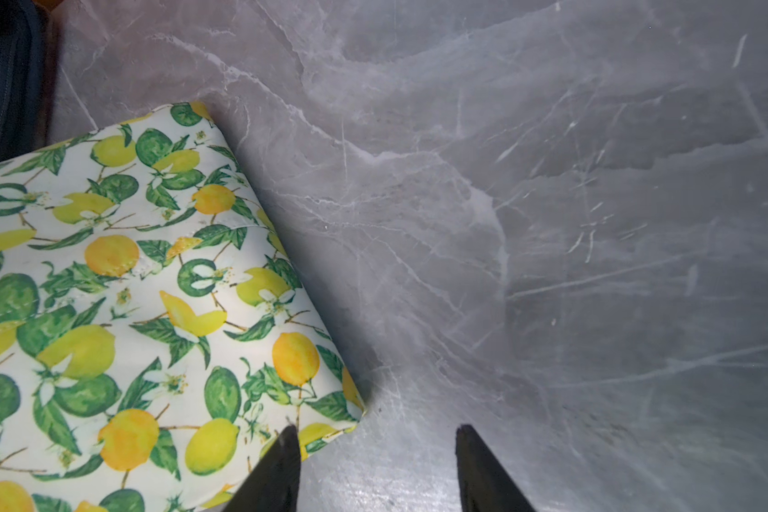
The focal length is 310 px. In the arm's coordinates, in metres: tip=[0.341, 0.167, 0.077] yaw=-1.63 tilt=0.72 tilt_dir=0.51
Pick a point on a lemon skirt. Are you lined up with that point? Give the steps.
Lemon skirt: at (115, 309)
Where the gripper would land if it went straight down: (430, 389)
Gap right in the picture ≈ -0.146 m
Gap up in the picture ≈ 0.037 m
Picture right, in the arm's axes = (cos(yaw), sin(yaw)) = (cos(-1.63), sin(-1.63)) = (-0.059, -0.998)
Picture up, in the arm's axes = (-sin(yaw), cos(yaw)) = (0.998, -0.059)
Move = gap right × picture right + gap up × picture up = -0.146 × (-0.059, -0.998) + 0.037 × (0.998, -0.059) = (0.046, 0.144) m
Target = tip + move = (0.341, 0.167) + (0.046, 0.144) = (0.387, 0.311) m
Length of the move = √(0.046² + 0.144²) = 0.151 m
Lined up (within 0.02 m)? 0.151 ≥ 0.02, so no
